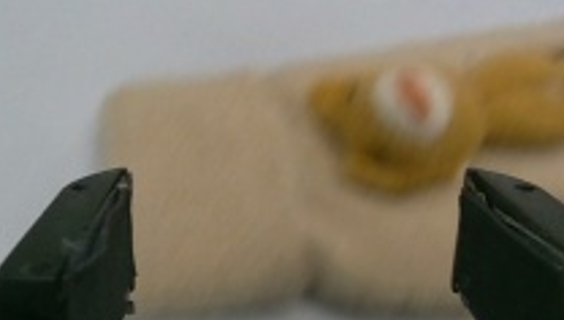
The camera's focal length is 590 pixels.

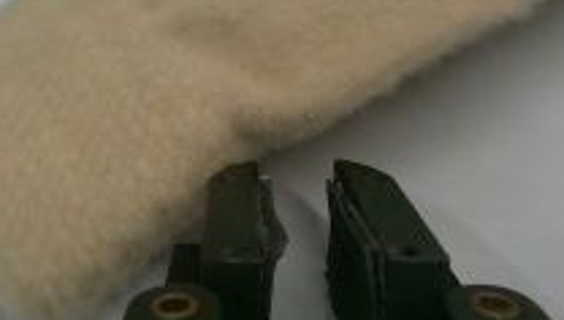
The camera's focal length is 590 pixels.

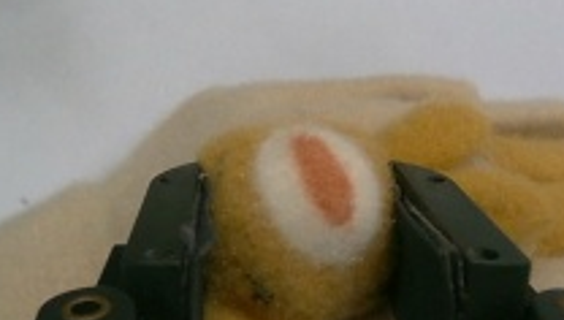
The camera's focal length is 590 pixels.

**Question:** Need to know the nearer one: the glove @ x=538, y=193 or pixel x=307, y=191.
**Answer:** Pixel x=307, y=191

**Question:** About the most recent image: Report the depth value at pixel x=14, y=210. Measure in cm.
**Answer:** 18.3 cm

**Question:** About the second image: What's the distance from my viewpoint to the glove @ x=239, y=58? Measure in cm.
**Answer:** 11.4 cm

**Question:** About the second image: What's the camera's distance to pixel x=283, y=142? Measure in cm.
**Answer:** 10.7 cm

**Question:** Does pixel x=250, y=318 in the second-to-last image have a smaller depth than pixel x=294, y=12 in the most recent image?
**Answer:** Yes

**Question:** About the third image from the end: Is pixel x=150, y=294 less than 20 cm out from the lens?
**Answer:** Yes

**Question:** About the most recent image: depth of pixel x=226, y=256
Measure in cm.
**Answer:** 9.5 cm

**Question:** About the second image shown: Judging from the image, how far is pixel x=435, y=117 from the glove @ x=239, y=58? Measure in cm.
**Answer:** 4.6 cm

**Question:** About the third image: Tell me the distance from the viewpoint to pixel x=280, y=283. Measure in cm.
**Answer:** 9.1 cm

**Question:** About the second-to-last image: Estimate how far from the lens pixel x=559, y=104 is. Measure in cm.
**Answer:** 13.2 cm

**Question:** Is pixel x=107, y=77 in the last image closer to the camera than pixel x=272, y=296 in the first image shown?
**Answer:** No

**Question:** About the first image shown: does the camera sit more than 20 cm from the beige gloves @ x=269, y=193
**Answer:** No

